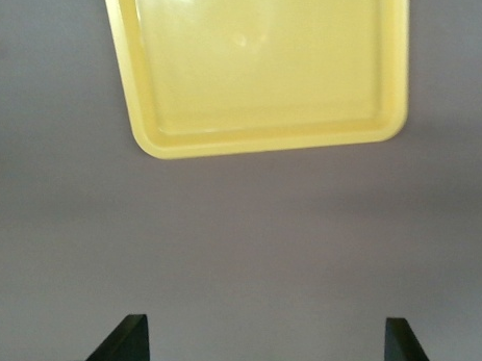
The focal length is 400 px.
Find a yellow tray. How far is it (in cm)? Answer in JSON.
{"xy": [260, 36], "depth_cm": 48.3}
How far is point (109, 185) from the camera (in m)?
0.537
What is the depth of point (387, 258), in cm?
59.2
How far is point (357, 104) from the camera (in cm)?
51.7
